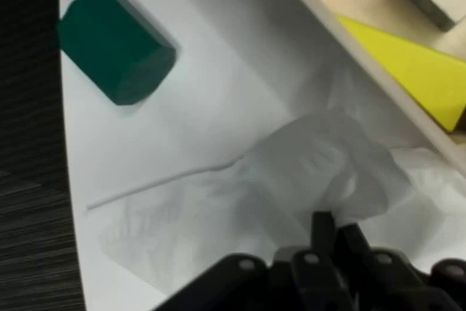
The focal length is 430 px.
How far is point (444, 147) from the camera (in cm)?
13.5
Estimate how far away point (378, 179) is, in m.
0.165
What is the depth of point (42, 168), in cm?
114.6
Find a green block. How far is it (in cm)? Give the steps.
Location: (114, 44)
Opposite edges: (72, 2), (156, 87)
Size in the image = sqrt((156 - 72)^2 + (87 - 2)^2) = 120 px
True size ≈ 5.2 cm
Depth = focal length * true size / size in the image = 430 * 5.2 / 120 = 18.6 cm
